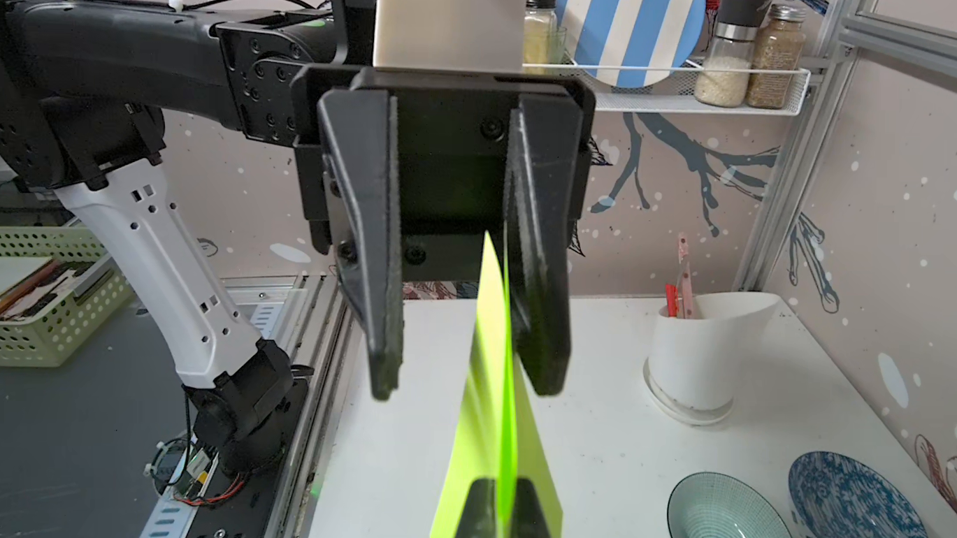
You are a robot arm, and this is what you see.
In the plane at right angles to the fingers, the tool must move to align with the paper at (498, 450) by 0.001 m left and 0.016 m up.
